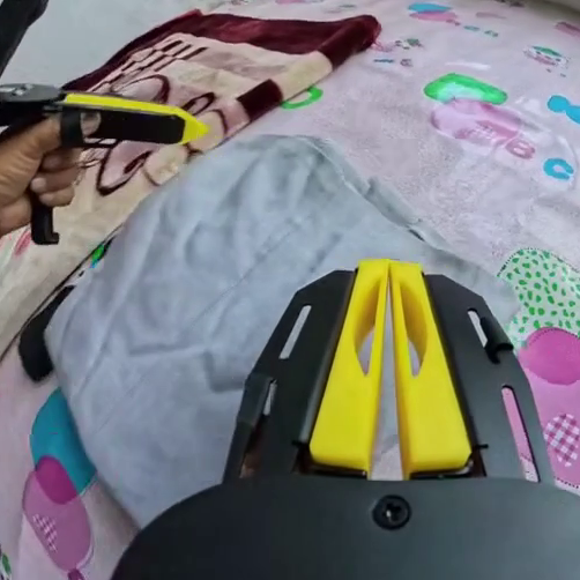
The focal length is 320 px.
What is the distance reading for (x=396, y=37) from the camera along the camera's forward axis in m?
0.659

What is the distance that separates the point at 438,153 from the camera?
0.412m

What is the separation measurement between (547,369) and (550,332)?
0.136ft

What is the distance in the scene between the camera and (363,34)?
584mm

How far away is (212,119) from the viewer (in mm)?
539

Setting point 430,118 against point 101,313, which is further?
point 430,118

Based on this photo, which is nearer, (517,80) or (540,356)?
(540,356)

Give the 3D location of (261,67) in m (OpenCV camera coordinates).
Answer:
(-0.092, -0.489, 0.633)

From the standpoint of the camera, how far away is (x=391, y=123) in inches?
18.63

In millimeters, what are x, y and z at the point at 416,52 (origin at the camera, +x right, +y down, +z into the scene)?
(266, -564, 594)

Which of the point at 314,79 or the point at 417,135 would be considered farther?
the point at 314,79

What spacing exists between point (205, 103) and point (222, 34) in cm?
54.8

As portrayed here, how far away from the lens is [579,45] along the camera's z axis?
49.0 cm

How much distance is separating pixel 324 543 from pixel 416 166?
45.7 cm

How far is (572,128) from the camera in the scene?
362mm

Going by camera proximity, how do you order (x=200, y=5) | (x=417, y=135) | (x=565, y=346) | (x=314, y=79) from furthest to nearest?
(x=200, y=5), (x=314, y=79), (x=417, y=135), (x=565, y=346)

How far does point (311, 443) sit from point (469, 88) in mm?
672

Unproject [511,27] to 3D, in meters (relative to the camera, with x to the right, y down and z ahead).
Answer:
(0.605, -0.793, 0.599)

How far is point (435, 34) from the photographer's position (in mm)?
635

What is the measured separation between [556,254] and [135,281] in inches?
17.44

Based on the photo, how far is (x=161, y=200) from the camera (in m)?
0.302

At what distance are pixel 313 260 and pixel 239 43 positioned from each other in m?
0.861

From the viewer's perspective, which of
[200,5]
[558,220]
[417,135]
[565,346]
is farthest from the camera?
[200,5]
